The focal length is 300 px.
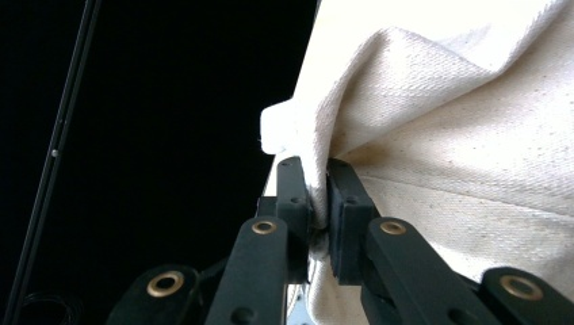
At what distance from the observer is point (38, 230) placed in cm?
93.6

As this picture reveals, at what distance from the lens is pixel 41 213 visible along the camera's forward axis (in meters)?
0.931

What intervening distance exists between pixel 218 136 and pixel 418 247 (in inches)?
42.80

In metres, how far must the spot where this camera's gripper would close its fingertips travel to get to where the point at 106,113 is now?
1.016

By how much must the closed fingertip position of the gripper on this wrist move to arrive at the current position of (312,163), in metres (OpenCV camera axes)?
(-0.001, -0.006, -0.021)

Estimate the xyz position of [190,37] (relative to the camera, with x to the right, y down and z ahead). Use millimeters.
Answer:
(-317, -412, 967)

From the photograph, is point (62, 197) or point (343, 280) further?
point (62, 197)

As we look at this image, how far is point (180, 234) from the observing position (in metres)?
1.171

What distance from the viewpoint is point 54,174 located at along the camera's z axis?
0.915m

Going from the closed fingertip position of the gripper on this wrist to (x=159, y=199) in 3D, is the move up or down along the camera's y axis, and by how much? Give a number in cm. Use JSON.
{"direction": "down", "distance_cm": 13.3}

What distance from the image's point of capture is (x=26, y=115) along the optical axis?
85.1 cm

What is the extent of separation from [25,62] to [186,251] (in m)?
0.816

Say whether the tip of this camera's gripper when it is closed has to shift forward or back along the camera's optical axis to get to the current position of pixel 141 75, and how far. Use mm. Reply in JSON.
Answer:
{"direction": "forward", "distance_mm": 828}

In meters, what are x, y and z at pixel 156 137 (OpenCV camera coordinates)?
(-0.449, -0.085, 1.014)

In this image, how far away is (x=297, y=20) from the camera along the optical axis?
109.5 cm

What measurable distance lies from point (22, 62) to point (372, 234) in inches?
43.51

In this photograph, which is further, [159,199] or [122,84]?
[159,199]

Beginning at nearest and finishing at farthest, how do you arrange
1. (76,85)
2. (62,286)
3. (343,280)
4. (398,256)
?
1. (398,256)
2. (343,280)
3. (76,85)
4. (62,286)

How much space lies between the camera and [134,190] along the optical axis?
1.041m

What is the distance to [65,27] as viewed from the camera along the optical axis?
2.750 ft

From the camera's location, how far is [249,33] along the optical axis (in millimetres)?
1042

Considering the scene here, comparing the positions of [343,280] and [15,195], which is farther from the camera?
[15,195]

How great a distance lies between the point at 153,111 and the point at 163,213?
0.385 meters

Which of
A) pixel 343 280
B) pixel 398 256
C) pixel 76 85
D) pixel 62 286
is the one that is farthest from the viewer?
pixel 62 286

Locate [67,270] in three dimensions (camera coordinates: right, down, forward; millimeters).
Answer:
(-773, 381, 1028)

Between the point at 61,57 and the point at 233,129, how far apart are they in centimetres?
56.0

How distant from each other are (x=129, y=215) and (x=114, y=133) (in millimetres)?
308
